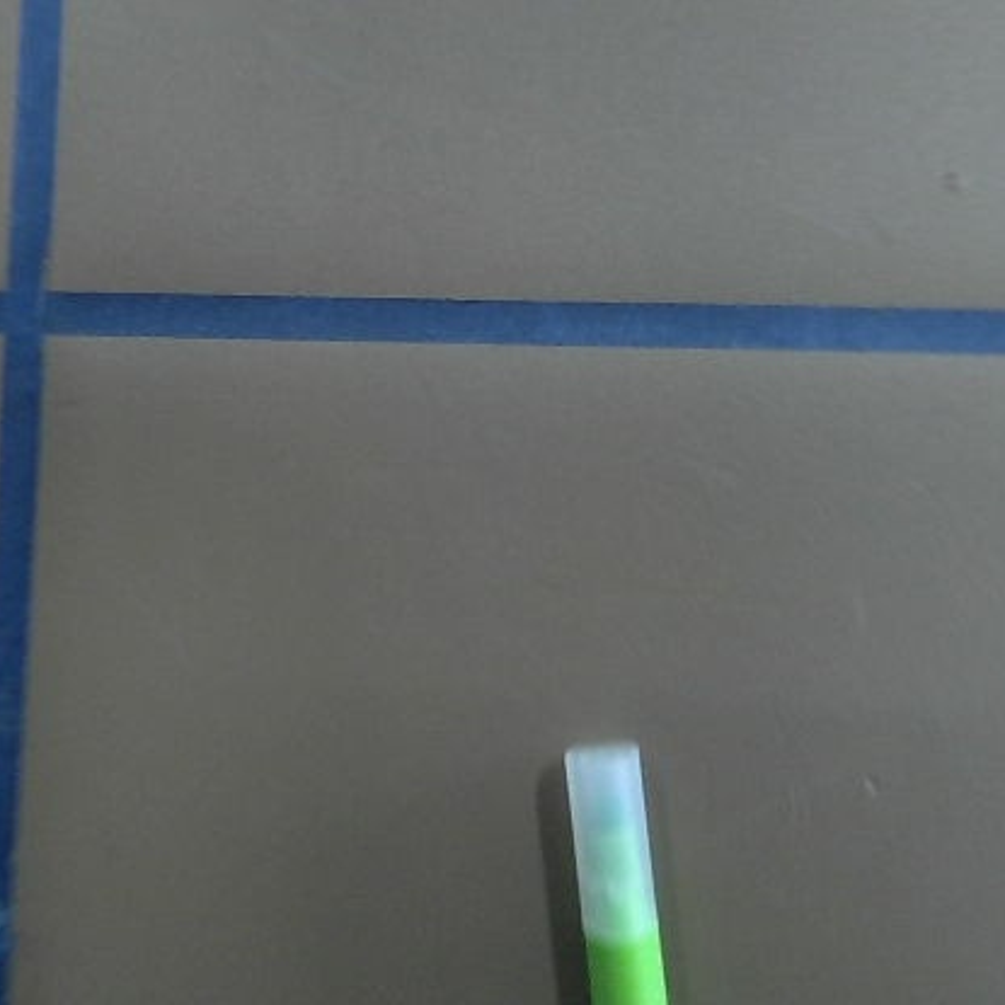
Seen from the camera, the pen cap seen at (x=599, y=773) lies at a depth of 23.9 cm.
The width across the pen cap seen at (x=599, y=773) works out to 1.6 cm.
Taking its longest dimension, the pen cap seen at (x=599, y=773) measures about 4.0 cm.
